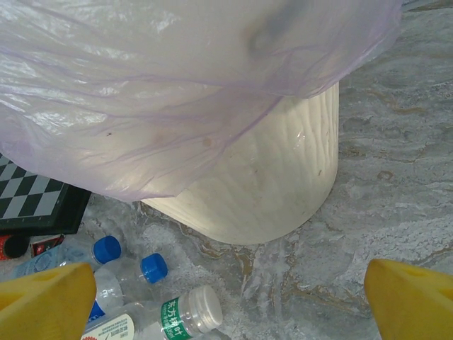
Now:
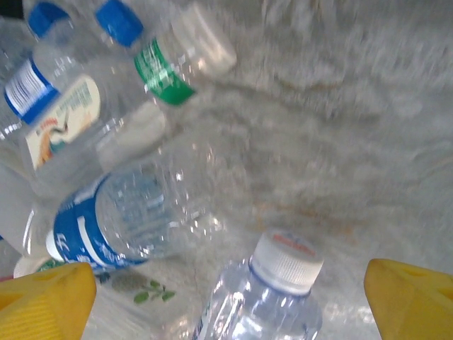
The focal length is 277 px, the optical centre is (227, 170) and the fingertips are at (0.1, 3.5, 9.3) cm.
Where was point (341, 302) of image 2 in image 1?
out of view
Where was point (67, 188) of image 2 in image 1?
out of view
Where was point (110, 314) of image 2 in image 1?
out of view
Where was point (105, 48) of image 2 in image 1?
[138, 282]
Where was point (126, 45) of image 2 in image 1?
[153, 282]
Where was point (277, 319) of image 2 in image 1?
out of view
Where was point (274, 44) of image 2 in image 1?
[246, 313]
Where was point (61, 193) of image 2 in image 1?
out of view
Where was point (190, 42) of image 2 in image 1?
[196, 311]
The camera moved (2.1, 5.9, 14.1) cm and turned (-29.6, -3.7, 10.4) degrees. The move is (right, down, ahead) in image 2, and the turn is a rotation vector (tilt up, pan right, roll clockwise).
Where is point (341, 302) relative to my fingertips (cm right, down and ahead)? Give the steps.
In image 1: out of view, so can't triangulate
Depth ≈ 15.0 cm
Right of the camera = (x - centre x) · depth / focal length = (341 - 227) · 15.0 / 277 = 6.2 cm
Down from the camera = (y - centre y) · depth / focal length = (302 - 170) · 15.0 / 277 = 7.1 cm
From the fingertips = (right, down, depth) - fingertips = (6.2, 7.1, 15.0) - (0.1, 3.5, 9.3) = (6.1, 3.6, 5.7) cm
Is that point where the fingertips would close? no
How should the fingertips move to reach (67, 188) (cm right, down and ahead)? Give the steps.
In image 1: out of view, so can't triangulate
Depth ≈ 18.7 cm
Right of the camera = (x - centre x) · depth / focal length = (67 - 227) · 18.7 / 277 = -10.8 cm
Down from the camera = (y - centre y) · depth / focal length = (188 - 170) · 18.7 / 277 = 1.2 cm
From the fingertips = (right, down, depth) - fingertips = (-10.8, 1.2, 18.7) - (0.1, 3.5, 9.3) = (-10.9, -2.3, 9.4) cm
Is that point where the fingertips would close? no
